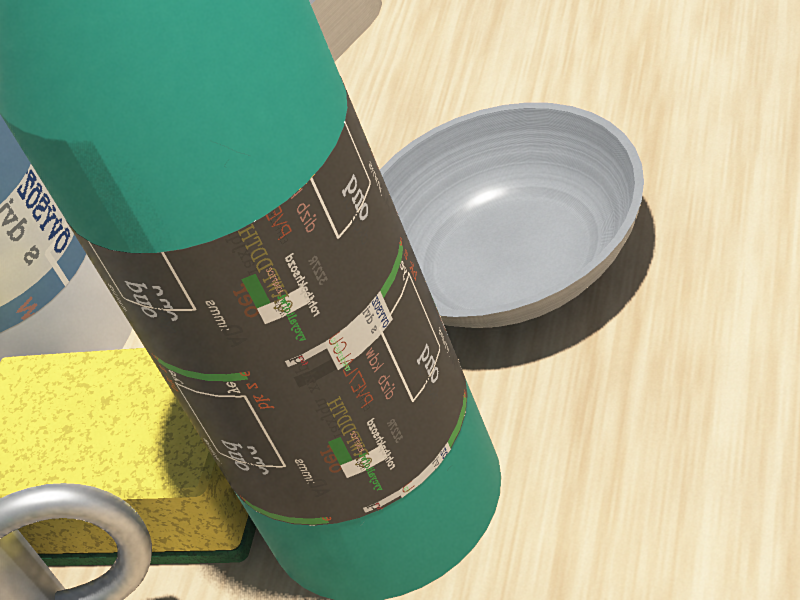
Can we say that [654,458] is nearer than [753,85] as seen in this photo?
Yes

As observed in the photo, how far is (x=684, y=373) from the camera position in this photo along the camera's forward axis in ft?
1.596

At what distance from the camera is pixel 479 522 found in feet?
1.521

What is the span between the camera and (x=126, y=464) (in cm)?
47.8

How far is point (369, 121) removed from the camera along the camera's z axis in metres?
0.621

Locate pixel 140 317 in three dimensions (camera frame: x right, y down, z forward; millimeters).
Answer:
(-64, 4, 388)

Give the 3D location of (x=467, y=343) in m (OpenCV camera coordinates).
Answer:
(0.023, 0.014, 0.523)

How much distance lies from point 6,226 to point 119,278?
15.3cm

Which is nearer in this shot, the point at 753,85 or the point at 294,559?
the point at 294,559

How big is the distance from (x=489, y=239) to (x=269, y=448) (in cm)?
16.2

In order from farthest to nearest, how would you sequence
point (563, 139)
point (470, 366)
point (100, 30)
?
point (563, 139), point (470, 366), point (100, 30)

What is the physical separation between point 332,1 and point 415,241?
14.2cm

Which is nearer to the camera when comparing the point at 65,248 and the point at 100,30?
the point at 100,30

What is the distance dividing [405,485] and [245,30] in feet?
0.488

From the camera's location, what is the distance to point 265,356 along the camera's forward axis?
15.20 inches

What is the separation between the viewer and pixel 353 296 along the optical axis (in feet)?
1.273

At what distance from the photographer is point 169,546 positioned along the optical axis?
0.487 metres

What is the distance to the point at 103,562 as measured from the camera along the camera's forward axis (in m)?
0.501

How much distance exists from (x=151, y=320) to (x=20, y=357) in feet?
0.515

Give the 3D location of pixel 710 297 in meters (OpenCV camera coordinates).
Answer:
(0.100, -0.001, 0.505)

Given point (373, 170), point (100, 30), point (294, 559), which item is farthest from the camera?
point (294, 559)

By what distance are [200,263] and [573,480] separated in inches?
6.26

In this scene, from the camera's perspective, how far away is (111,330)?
566 millimetres
